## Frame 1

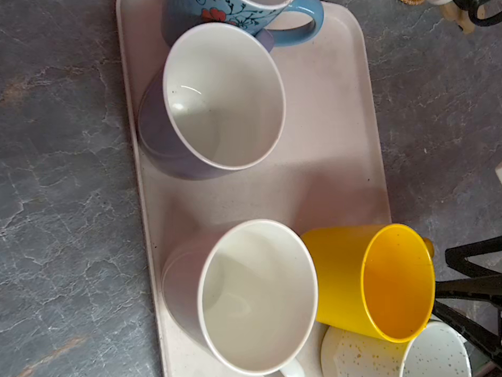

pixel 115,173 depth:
0.269m
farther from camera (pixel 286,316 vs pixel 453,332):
pixel 453,332
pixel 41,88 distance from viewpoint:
0.249m
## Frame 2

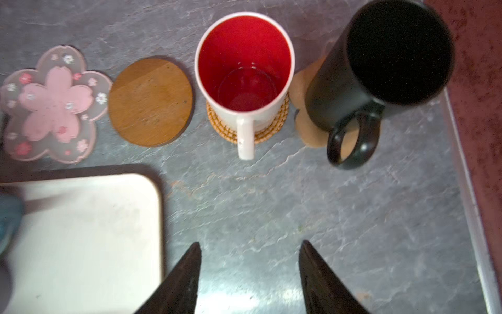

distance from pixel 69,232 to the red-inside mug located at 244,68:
0.293m
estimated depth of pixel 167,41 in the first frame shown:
0.298m
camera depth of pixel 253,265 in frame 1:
0.267m
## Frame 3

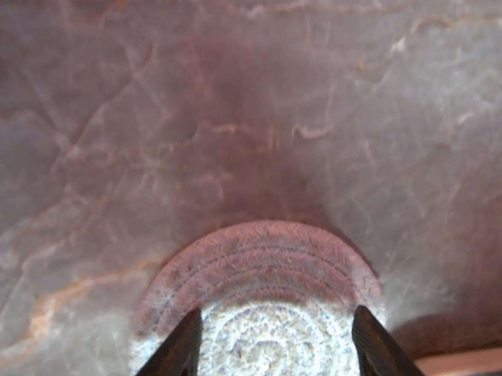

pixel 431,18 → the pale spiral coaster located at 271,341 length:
0.130m
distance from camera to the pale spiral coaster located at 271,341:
0.101m
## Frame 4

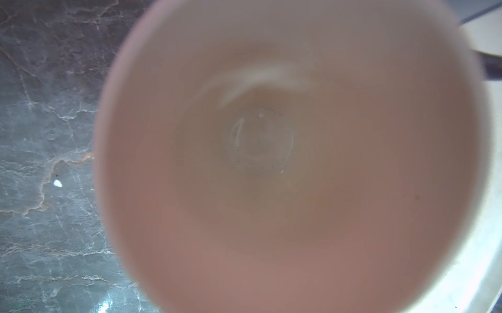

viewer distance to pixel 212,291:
0.065m
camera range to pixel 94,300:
0.166m
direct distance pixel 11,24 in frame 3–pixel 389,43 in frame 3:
0.125m
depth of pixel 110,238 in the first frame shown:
0.261m
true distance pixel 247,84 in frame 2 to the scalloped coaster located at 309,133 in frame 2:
0.099m
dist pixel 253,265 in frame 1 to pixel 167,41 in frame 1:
0.185m
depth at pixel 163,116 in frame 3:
0.090m
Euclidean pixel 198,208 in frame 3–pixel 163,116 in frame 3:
0.034m
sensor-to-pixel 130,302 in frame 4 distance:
0.167m
